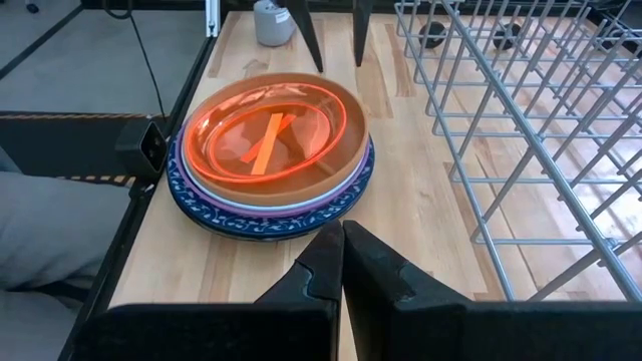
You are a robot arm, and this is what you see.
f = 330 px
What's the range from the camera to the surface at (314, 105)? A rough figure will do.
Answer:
358 mm
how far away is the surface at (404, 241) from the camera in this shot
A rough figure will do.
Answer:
312 mm
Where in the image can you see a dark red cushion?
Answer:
Not found
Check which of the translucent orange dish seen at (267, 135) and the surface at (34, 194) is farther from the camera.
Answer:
The surface at (34, 194)
